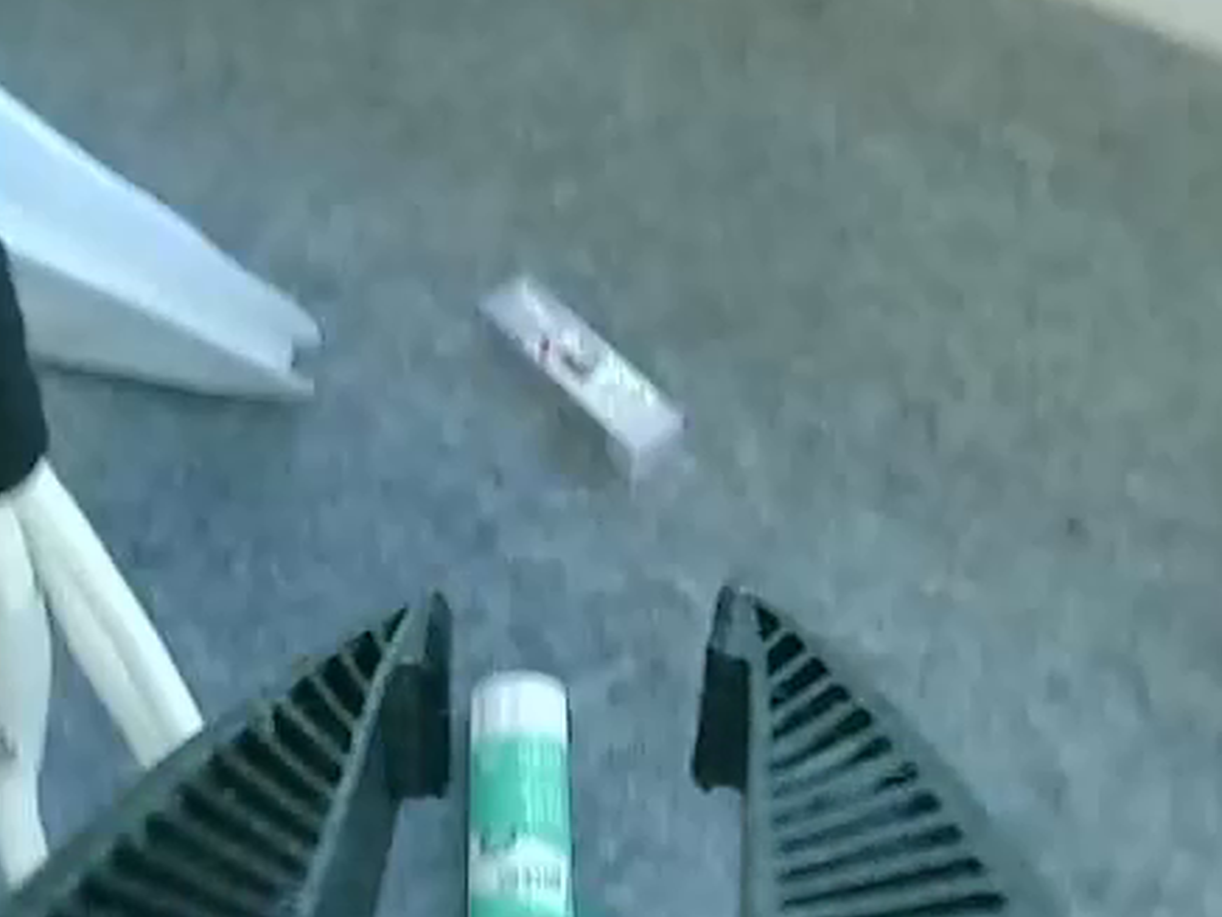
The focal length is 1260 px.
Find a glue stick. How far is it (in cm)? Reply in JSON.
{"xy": [517, 837], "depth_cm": 22.9}
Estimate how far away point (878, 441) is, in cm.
30.9
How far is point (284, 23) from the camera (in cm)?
41.0
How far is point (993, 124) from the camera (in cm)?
38.9
